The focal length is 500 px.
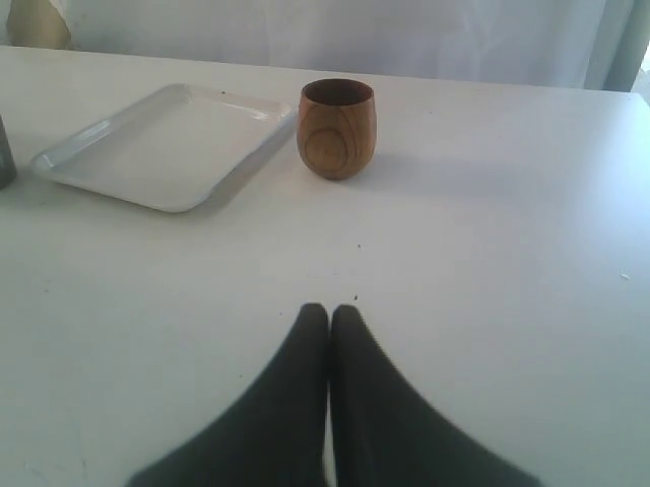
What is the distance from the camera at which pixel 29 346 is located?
0.316 m

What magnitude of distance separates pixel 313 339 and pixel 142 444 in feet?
0.691

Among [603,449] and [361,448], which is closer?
[361,448]

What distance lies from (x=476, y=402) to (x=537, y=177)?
0.919 feet

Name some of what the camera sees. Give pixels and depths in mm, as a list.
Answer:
- tray [164,148]: 531 mm
- wooden cup [336,127]: 443 mm

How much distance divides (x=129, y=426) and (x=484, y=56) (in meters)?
0.670

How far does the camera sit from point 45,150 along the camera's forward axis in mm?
497

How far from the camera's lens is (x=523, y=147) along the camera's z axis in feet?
1.773

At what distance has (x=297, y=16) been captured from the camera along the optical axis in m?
0.743

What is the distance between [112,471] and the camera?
0.251 meters

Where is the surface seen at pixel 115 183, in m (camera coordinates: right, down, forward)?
(-0.196, -0.035, 0.472)

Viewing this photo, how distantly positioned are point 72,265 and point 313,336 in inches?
13.25

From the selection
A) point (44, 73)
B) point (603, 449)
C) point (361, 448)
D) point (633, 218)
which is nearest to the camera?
point (361, 448)

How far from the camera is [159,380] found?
11.62 inches

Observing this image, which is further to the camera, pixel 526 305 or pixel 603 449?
pixel 526 305

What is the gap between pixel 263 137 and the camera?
21.17 inches

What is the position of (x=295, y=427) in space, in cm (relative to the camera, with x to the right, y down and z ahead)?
(-0.4, 2.8, 6.9)

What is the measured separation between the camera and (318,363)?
89 mm
